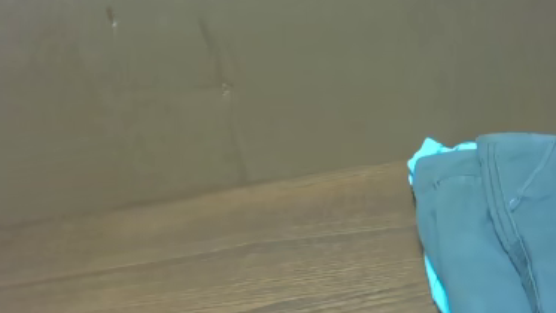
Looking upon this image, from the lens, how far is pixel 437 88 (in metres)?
0.584

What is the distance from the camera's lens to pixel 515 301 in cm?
27.9

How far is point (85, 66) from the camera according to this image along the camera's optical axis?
592mm

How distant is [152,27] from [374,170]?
0.313 metres

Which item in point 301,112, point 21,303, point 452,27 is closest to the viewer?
point 21,303

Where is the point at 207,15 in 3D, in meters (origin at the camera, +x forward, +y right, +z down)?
(0.562, -0.079, -0.158)

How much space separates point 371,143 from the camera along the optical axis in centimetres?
61.7

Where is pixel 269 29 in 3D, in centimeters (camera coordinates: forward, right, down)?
(56.6, -1.0, -14.5)

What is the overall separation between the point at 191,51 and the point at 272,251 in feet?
0.843

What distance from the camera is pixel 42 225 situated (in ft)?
2.195

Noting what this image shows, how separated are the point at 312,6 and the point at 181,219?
0.294 meters

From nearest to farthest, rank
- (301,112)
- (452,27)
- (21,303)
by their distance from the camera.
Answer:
(21,303)
(452,27)
(301,112)

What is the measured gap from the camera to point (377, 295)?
38.3cm

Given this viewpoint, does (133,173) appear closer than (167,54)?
No

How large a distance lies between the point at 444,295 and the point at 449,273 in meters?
0.024

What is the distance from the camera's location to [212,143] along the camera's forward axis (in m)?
0.627

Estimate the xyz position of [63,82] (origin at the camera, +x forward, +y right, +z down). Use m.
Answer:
(0.601, -0.260, -0.089)

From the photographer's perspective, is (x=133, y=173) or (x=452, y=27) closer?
(x=452, y=27)

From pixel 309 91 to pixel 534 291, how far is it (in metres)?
0.376

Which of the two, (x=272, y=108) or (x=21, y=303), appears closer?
(x=21, y=303)

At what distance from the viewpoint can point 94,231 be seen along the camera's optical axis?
0.616m

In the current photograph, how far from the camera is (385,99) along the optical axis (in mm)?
593

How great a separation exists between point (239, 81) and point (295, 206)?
16.5 centimetres
